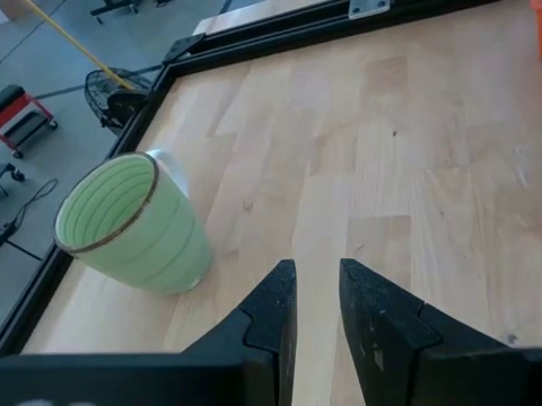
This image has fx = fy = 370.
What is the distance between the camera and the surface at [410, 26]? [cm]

42.9 centimetres

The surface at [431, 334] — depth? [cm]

6.2 centimetres

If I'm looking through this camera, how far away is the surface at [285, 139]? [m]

0.390 metres

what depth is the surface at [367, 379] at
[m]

0.082 metres

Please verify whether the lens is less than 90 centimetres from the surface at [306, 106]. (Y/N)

Y

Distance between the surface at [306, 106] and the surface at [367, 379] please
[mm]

362 millimetres

